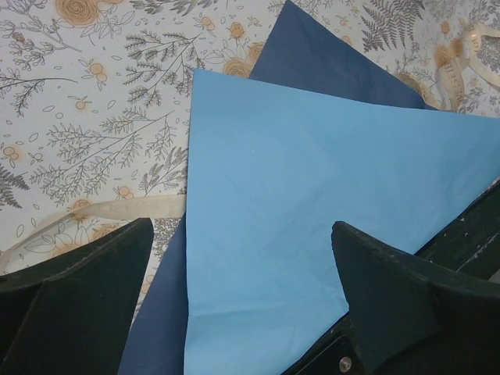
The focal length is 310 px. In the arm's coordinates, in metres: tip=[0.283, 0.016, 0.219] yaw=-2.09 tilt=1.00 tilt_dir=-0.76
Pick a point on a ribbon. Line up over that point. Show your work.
Ribbon: at (160, 206)
Where the gripper would land: (178, 219)
Offset right in the picture: about -0.020 m
Offset up in the picture: about 0.013 m
Picture right, in the arm's axes = (cos(yaw), sin(yaw)) = (cos(-2.09), sin(-2.09)) = (-0.496, -0.868)
Picture up, in the arm's axes = (-sin(yaw), cos(yaw)) = (0.868, -0.496)
Move = offset right * picture right + offset up * picture up = -0.020 * (-0.496, -0.868) + 0.013 * (0.868, -0.496) = (0.021, 0.011) m
Goal = tip + move = (0.283, 0.016) + (0.021, 0.011) = (0.304, 0.027) m
Length of the move = sqrt(0.021^2 + 0.011^2) = 0.024 m
Lined up before the move (within 0.02 m)? 0.024 >= 0.02, so no
